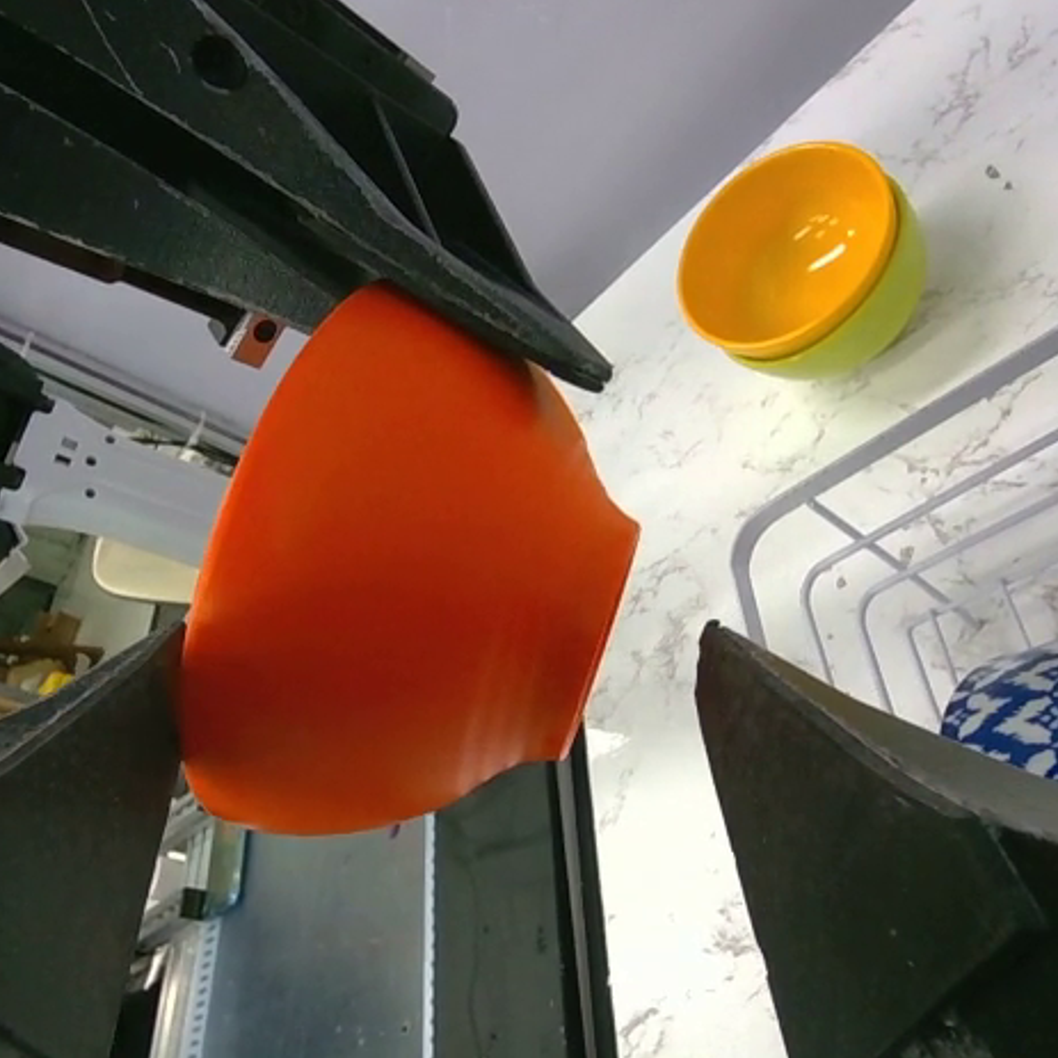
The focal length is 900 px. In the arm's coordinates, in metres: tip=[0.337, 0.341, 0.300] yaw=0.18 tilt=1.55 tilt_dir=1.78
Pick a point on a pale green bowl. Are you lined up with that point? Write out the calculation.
Pale green bowl: at (874, 327)
Going straight down, the gripper lands at: (443, 649)
Offset right in the image: about 0.016 m
Offset up in the image: about 0.257 m
Image right, in the arm's axes = (cos(yaw), sin(yaw)) = (cos(0.18), sin(0.18)) = (0.984, 0.179)
Image up, in the arm's axes = (-sin(yaw), cos(yaw)) = (-0.179, 0.984)
Move = offset right * image right + offset up * image up = 0.016 * (0.984, 0.179) + 0.257 * (-0.179, 0.984) = (-0.030, 0.256) m
Target = tip + move = (0.337, 0.341) + (-0.030, 0.256) = (0.307, 0.597) m
Distance to move = sqrt((-0.030)^2 + 0.256^2) = 0.258 m
Lined up (within 0.02 m)? 0.258 >= 0.02, so no
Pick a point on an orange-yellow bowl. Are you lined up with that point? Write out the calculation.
Orange-yellow bowl: at (787, 250)
Going straight down, the gripper lands at: (443, 649)
Offset right in the image: about -0.004 m
Offset up in the image: about 0.332 m
Image right, in the arm's axes = (cos(yaw), sin(yaw)) = (cos(0.18), sin(0.18)) = (0.984, 0.179)
Image up, in the arm's axes = (-sin(yaw), cos(yaw)) = (-0.179, 0.984)
Move = offset right * image right + offset up * image up = -0.004 * (0.984, 0.179) + 0.332 * (-0.179, 0.984) = (-0.063, 0.326) m
Target = tip + move = (0.337, 0.341) + (-0.063, 0.326) = (0.274, 0.667) m
Distance to move = sqrt((-0.063)^2 + 0.326^2) = 0.332 m
Lined up (within 0.02 m)? 0.332 >= 0.02, so no
